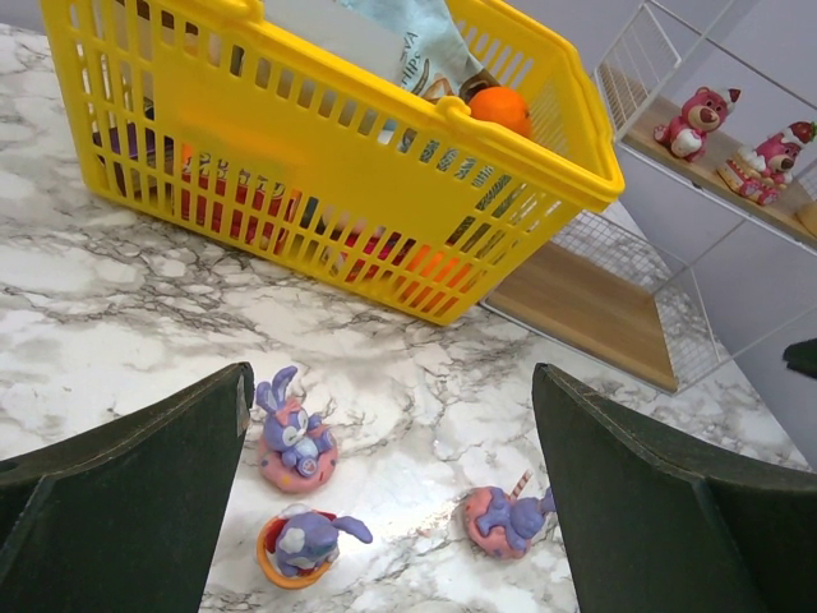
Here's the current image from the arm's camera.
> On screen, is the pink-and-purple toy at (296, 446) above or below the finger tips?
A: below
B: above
A
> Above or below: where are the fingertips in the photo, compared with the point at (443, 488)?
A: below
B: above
B
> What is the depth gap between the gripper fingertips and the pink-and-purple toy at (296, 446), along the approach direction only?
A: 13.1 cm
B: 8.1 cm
B
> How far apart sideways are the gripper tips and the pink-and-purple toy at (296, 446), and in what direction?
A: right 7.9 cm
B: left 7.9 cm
B
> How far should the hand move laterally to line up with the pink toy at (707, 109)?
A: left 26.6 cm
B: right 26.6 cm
B
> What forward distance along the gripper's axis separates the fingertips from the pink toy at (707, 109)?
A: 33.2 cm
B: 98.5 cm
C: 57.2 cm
A
